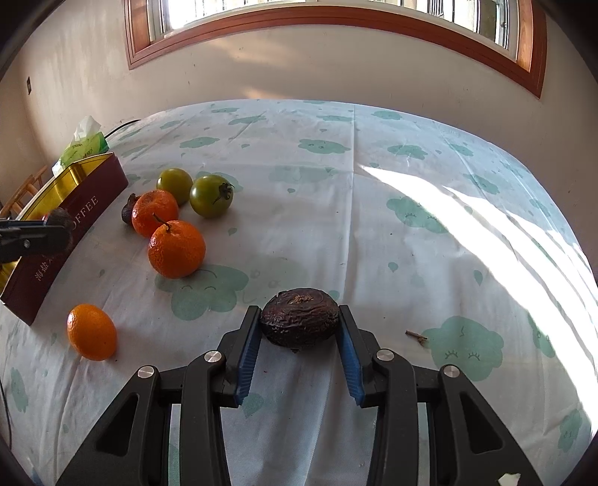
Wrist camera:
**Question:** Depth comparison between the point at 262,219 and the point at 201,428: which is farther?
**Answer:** The point at 262,219

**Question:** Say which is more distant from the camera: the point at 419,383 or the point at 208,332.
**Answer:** The point at 208,332

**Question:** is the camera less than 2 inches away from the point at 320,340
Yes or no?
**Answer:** No

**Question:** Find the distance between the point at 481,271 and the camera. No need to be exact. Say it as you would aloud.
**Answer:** Six inches

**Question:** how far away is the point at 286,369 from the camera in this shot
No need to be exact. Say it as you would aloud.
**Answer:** Four inches

